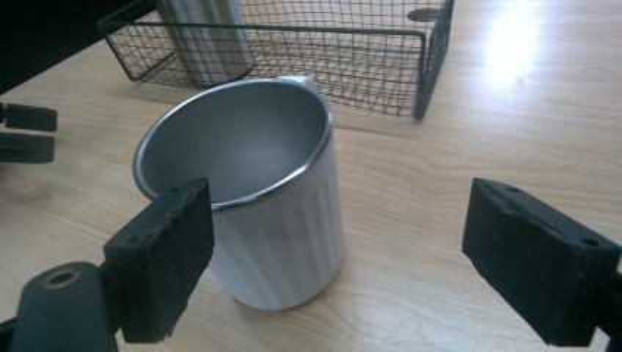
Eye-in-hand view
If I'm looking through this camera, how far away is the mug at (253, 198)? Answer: 10.8 centimetres
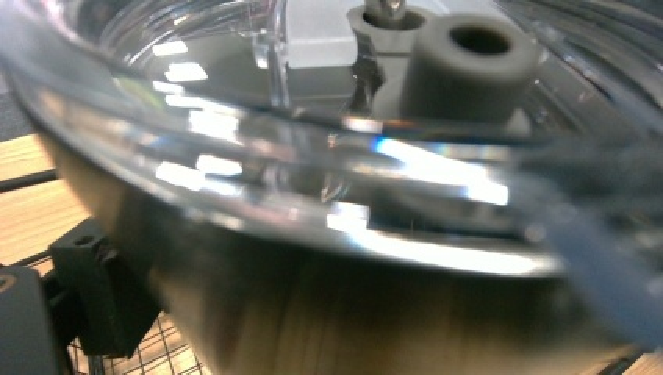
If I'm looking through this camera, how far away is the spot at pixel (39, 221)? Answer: 23.4 centimetres
